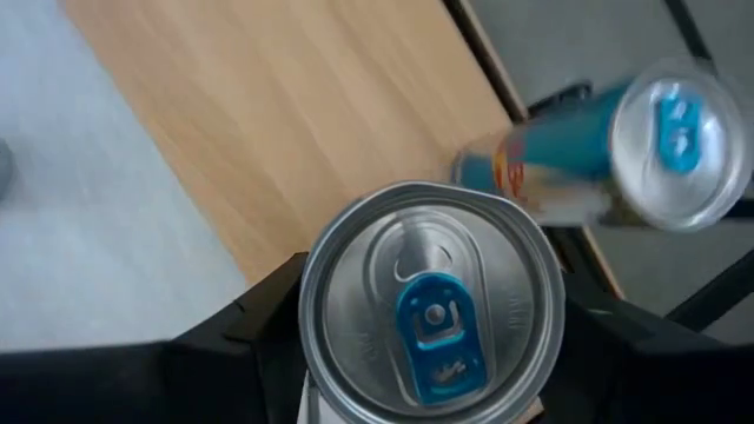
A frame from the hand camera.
1. To carry something from the silver can at column 432, row 295 over to the slim blue-and-silver aluminium beverage can at column 634, row 158, which direction in the camera image does the arm travel, right or left?
right
2. Turning the image 90 degrees clockwise, in which half would the slim blue-and-silver aluminium beverage can at column 634, row 158 land, top or bottom?
bottom
